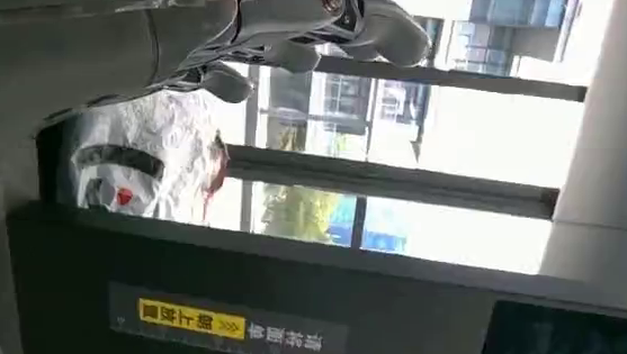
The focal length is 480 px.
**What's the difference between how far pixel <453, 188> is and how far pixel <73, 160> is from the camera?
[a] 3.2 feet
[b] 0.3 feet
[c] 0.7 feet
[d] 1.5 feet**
a

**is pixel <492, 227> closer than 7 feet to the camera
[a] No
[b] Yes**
b

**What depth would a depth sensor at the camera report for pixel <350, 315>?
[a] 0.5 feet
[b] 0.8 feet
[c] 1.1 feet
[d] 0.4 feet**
c

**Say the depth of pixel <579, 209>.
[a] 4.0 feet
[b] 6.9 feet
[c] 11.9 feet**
a

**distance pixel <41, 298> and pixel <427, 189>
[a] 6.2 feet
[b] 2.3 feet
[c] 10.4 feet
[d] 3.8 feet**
d

